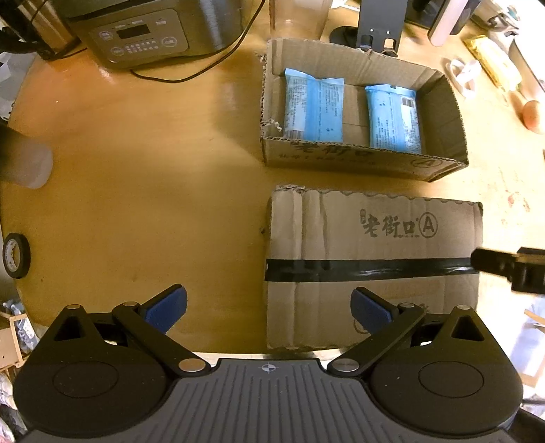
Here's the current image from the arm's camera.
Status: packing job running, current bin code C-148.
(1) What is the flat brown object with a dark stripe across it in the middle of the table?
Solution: A piece of cardboard
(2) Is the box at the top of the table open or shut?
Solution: Open
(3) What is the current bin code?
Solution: The current bin code is C-148.
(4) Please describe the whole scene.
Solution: A wooden table is seen from above, with an open cardboard box holding two blue packets and a flat brown piece of cardboard with a dark stripe. Black gripper parts are at the bottom of the view, and a dark appliance with a cord sits at the top left. Various small items are along the right side, and a person's hand is partly visible there.
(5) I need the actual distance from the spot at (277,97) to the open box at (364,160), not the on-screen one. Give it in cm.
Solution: 12.7 cm or so.
